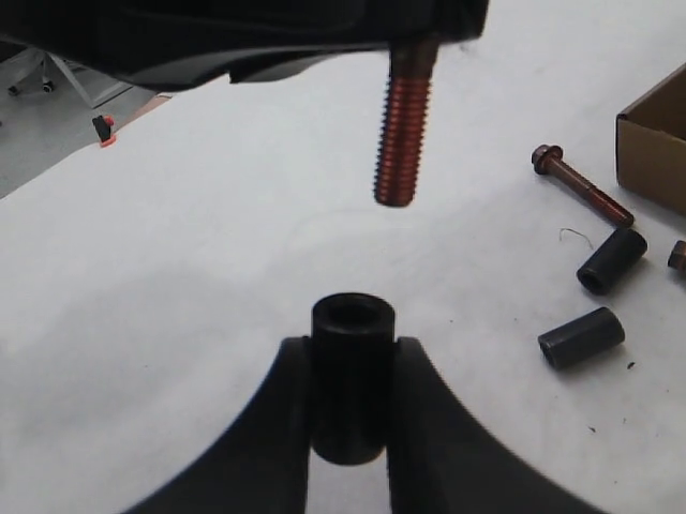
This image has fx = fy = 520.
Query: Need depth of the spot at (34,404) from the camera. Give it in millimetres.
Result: 336
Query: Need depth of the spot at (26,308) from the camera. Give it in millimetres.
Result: 410
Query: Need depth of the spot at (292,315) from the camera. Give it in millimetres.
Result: 318
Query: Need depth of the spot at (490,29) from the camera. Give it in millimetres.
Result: 472
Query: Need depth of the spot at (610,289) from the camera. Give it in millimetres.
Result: 259
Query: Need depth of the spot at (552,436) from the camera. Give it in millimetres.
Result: 226
